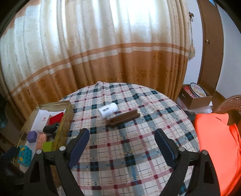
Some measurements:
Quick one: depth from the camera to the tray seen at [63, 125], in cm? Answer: 22.0 centimeters
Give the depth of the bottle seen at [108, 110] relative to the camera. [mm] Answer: 268 millimeters
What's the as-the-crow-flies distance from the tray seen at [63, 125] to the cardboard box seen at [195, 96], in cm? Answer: 103.4 centimeters
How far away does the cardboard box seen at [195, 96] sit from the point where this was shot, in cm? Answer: 70.1 centimeters
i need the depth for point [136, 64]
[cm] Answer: 64.1 centimeters
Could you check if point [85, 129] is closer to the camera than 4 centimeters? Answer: No
